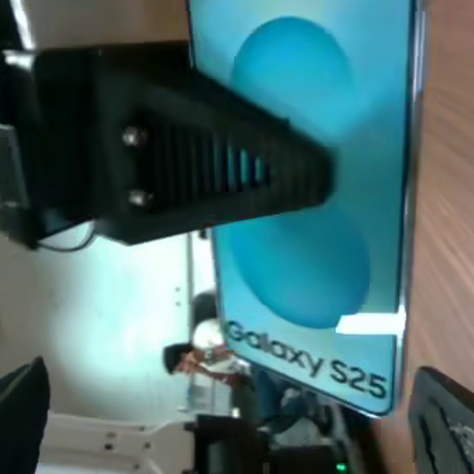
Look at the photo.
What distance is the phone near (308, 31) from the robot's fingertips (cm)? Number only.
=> 8.6
